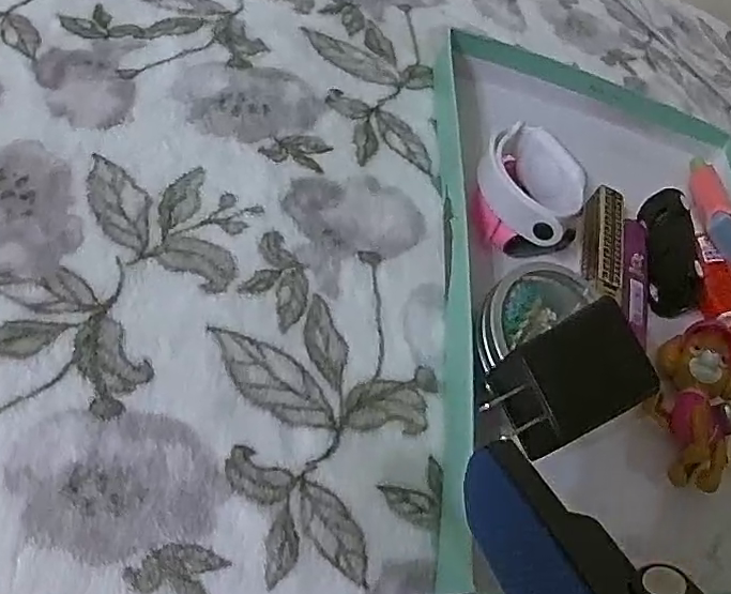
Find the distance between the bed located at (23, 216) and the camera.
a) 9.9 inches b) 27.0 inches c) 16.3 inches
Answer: a) 9.9 inches
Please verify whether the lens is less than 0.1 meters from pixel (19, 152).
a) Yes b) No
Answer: b) No
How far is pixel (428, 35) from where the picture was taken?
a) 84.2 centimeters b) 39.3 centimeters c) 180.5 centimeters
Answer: b) 39.3 centimeters
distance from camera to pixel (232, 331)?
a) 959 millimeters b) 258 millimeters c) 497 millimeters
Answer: b) 258 millimeters
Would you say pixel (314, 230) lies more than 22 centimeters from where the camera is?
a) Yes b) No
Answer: a) Yes
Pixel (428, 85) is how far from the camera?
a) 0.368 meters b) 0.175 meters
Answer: a) 0.368 meters
